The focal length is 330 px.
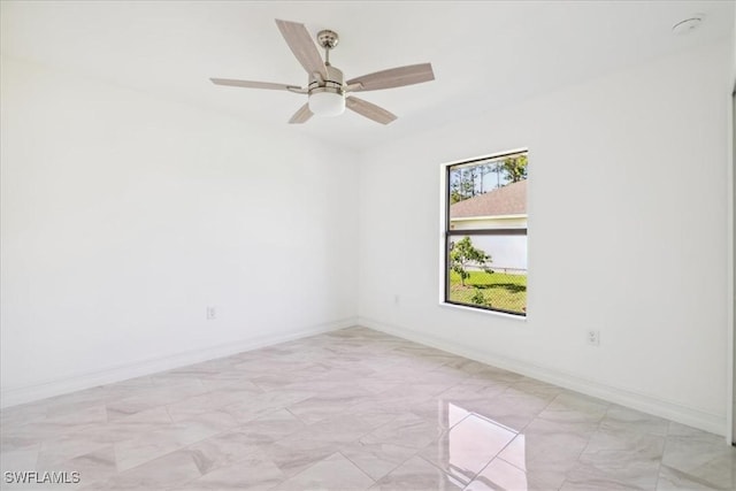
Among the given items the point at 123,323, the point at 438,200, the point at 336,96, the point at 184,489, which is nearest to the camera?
the point at 184,489

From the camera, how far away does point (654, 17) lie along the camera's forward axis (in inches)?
74.7

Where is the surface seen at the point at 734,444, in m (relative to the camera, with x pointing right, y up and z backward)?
(2.17, -1.18, -1.94)

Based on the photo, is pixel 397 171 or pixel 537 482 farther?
pixel 397 171

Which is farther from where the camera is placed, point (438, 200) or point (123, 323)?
point (438, 200)

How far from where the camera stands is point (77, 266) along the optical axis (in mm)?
2643

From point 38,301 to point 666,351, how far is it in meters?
4.58

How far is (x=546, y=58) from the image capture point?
2324mm

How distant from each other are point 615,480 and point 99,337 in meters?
3.69

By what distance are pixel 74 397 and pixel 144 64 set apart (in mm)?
2592

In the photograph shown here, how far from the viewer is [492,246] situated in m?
3.40

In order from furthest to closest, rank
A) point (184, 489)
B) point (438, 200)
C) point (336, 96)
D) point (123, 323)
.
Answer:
1. point (438, 200)
2. point (123, 323)
3. point (336, 96)
4. point (184, 489)

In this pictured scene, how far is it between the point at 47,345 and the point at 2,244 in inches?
31.9

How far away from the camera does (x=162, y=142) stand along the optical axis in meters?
3.05

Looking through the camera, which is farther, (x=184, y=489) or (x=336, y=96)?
(x=336, y=96)

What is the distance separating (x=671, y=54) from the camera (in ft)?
7.36

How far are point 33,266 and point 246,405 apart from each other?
6.28 ft

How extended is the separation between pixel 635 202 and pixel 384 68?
2.09m

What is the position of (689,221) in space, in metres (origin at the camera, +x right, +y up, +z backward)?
(2.14, 0.16, -2.18)

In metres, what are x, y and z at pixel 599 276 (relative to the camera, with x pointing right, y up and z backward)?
(1.81, -0.24, -2.56)

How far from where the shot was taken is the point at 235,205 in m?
3.54

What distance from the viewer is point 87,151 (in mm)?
2682

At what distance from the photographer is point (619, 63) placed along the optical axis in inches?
93.5
